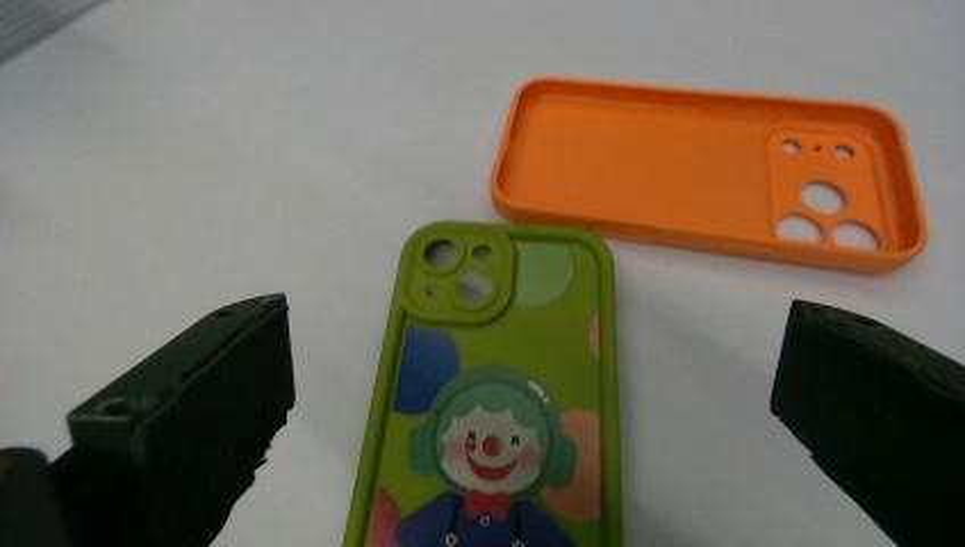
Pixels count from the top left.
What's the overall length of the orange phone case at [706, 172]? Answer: 0.156m
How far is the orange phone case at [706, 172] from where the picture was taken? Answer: 0.199m
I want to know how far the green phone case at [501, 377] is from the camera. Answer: 0.155m
